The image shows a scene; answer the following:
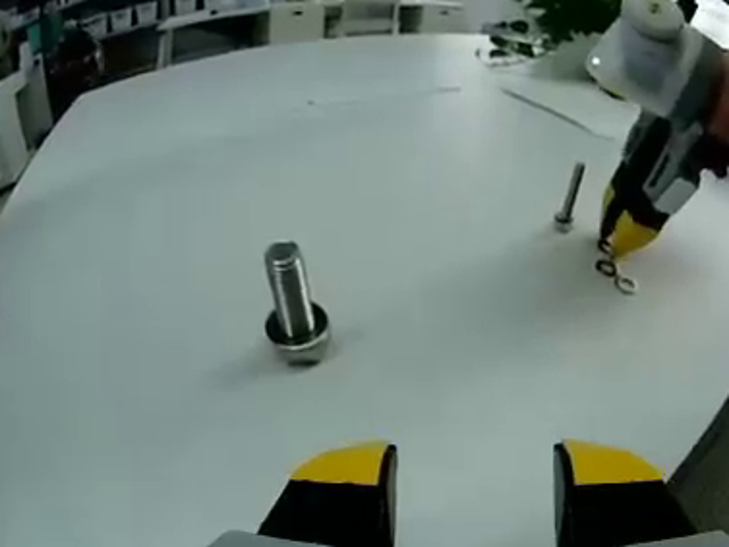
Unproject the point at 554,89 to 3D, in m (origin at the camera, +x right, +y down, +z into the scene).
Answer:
(0.353, -0.364, 0.679)

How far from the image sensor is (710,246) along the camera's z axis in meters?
0.298

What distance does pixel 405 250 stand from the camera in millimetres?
300

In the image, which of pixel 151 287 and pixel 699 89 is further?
pixel 151 287

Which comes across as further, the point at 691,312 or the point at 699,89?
the point at 691,312

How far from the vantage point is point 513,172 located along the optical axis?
39.7 centimetres

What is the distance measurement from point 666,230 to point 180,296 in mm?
427

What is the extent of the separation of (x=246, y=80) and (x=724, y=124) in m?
0.742

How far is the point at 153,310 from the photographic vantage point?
26.2 cm

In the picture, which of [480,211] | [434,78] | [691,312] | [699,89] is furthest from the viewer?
[434,78]

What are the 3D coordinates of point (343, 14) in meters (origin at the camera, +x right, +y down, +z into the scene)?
(-0.277, -1.953, 2.702)

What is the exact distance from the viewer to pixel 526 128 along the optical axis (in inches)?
19.75

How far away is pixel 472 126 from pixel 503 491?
448mm

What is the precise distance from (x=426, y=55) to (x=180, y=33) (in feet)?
14.715

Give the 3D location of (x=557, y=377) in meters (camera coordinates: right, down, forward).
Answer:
(0.107, 0.061, 0.208)

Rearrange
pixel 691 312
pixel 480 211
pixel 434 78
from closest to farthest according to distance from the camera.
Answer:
pixel 691 312 < pixel 480 211 < pixel 434 78

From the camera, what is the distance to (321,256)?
0.298 m

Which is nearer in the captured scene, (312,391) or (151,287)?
(312,391)

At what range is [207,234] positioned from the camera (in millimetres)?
324

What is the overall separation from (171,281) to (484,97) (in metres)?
0.546

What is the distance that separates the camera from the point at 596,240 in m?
0.306

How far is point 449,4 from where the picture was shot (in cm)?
258.5
